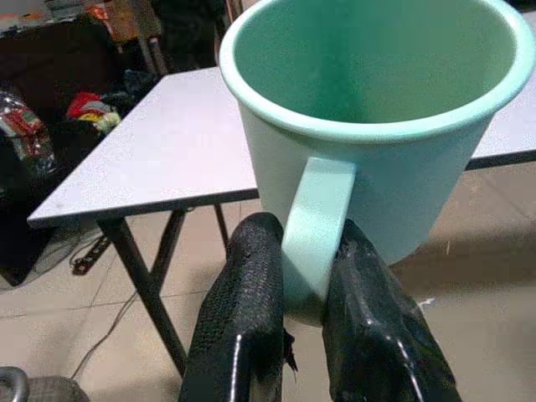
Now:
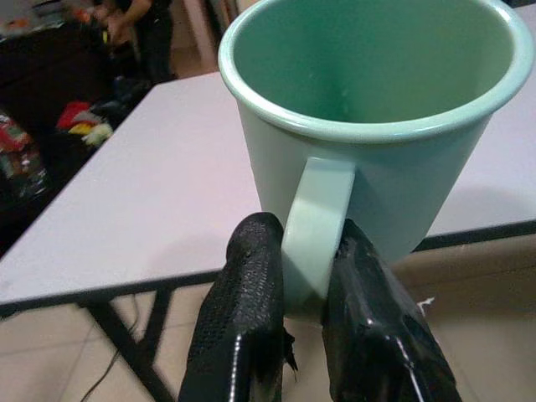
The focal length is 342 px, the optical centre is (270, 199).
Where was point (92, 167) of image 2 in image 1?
[113, 137]
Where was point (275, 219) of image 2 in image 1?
on the gripper
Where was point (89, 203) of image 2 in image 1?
[113, 162]
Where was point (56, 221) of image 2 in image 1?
[87, 174]
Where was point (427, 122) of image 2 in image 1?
on the gripper
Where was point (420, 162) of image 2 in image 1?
on the gripper
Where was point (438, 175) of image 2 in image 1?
on the gripper
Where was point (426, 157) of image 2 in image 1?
on the gripper
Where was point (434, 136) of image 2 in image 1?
on the gripper
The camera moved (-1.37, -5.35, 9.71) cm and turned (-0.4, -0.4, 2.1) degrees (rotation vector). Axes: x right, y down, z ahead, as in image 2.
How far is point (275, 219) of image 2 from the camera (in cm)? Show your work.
Match in image 1: it moves with the camera, so can't triangulate
Depth by eye ≈ 8.6 cm
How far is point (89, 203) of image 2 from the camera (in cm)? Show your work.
Match in image 1: (113, 162)
Lens distortion: small
With the camera's turn undone = (113, 162) rotated by (0.4, 0.4, -2.1) degrees = (114, 165)
Disparity in y = 165 - 203 = -38 px
Pixels from centre = 165 - 199 = -34 px
Depth = (focal length × move down - pixels from centre × move ahead) / disparity = (342 × (-5.35) - (-34) × 9.71) / (-38) = (-1829.7 - (-330.14)) / (-38) = -1499.56 / (-38) = 39.5 cm
